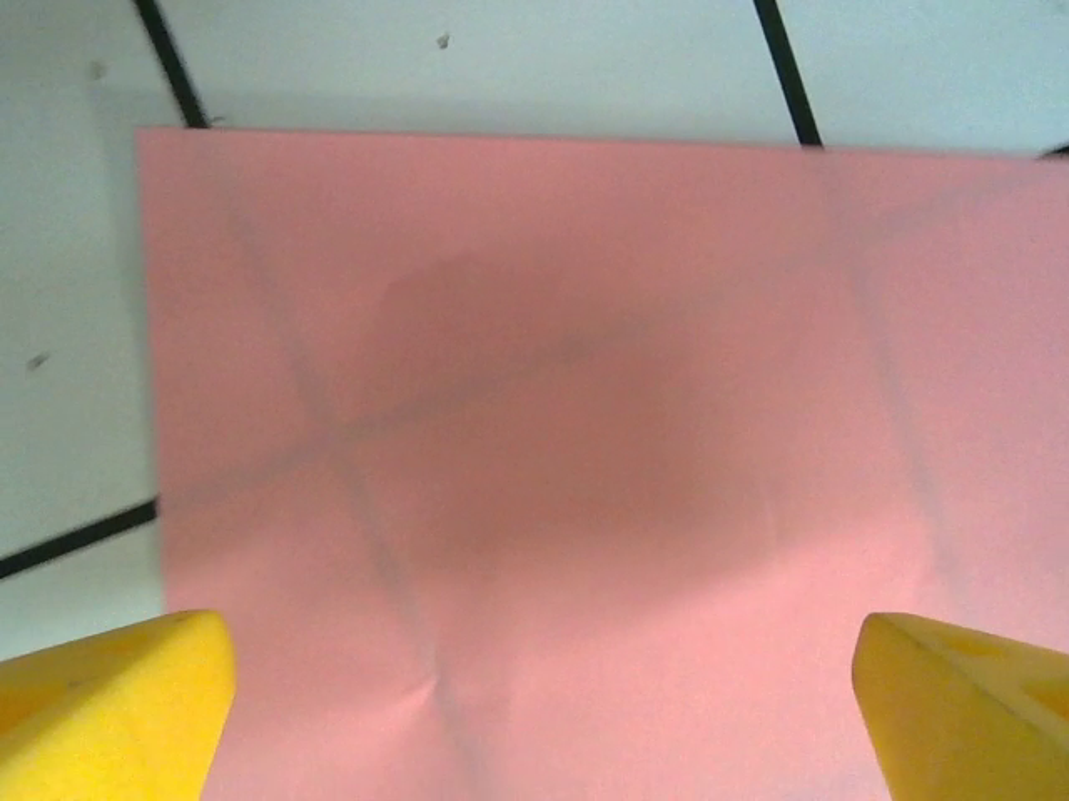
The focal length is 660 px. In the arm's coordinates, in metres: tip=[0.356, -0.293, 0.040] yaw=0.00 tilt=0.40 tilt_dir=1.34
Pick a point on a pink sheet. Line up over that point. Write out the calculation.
Pink sheet: pixel (562, 443)
Going straight down, the gripper lands at: (524, 574)
Offset right in the picture ≈ 0.007 m
Offset up in the picture ≈ 0.025 m
Picture right, in the arm's axes = (cos(yaw), sin(yaw)) = (cos(0.00), sin(0.00)) = (1.000, 0.000)
Picture up, in the arm's axes = (-sin(yaw), cos(yaw)) = (0.000, 1.000)
Move = offset right · picture right + offset up · picture up = 0.007 · (1.000, 0.000) + 0.025 · (0.000, 1.000) = (0.007, 0.025) m
Goal = tip + move = (0.356, -0.293) + (0.007, 0.025) = (0.363, -0.268) m
Length of the move = √(0.007² + 0.025²) = 0.026 m
Already lined up (within 0.02 m)? 0.026 ≥ 0.02, so no
